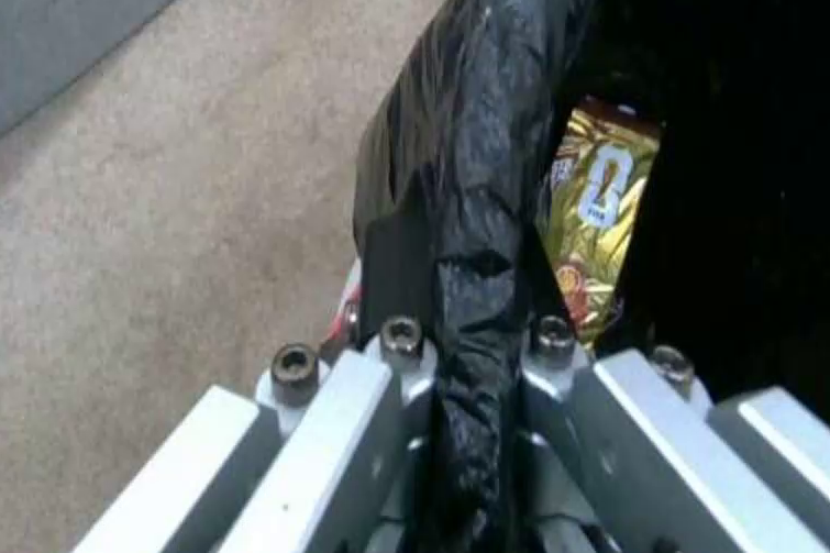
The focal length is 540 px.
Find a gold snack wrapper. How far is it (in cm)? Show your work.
Pixel: (608, 151)
Endpoints: (550, 212), (631, 235)
Size in the image = √((631 − 550)² + (235 − 212)²) = 84 px
True size ≈ 3.9 cm
Distance from the camera = focal length × true size ÷ size in the image = 540 × 3.9 ÷ 84 = 25.1 cm
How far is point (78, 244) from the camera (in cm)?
44.4
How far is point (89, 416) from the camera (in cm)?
38.8
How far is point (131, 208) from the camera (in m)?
0.464
